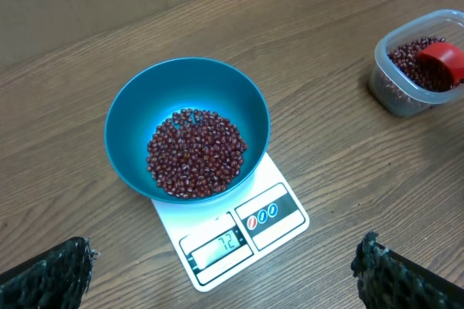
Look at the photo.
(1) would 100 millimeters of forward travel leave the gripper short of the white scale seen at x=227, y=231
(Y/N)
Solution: Y.
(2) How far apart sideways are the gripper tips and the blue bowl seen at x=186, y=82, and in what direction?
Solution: Left: 48 millimeters.
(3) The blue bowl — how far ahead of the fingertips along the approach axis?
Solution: 271 millimeters.
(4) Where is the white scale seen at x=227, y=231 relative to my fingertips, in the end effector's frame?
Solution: Right: 1 millimeter; down: 147 millimeters; forward: 178 millimeters.
